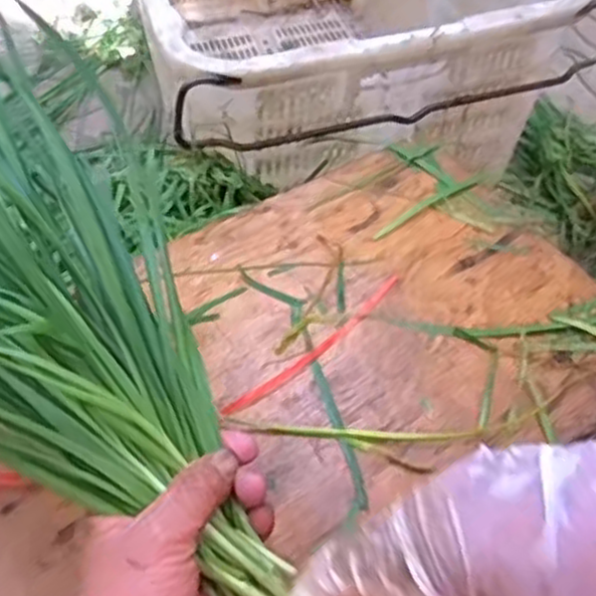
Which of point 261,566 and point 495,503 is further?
point 261,566

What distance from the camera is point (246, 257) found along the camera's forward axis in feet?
1.99

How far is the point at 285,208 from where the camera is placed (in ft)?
2.10

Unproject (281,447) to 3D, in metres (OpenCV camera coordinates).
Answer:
(-0.011, 0.099, 0.519)

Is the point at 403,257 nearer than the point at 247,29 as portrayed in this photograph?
Yes

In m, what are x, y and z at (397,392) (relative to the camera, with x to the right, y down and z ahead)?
(0.068, 0.064, 0.539)

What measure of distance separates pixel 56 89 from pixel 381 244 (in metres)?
0.74

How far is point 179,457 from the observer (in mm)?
349

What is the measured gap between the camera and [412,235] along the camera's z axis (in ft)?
2.02

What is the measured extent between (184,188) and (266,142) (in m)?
0.10

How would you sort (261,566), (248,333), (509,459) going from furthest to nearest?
(248,333)
(261,566)
(509,459)

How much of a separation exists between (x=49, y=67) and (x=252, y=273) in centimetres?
75.7

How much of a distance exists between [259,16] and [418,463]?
0.97 metres

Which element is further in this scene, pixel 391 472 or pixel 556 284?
pixel 556 284

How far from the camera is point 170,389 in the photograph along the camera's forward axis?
14.44 inches

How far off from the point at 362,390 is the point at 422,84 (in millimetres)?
378

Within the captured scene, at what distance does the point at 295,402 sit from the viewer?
537mm

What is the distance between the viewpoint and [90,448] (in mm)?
334

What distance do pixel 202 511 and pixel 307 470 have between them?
0.622 feet

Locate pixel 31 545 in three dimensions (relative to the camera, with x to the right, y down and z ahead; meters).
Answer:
(-0.164, 0.151, 0.475)

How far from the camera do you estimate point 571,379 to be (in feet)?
1.80

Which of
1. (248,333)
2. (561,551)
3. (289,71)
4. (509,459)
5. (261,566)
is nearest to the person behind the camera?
(561,551)

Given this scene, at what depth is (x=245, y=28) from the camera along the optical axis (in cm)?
123.4
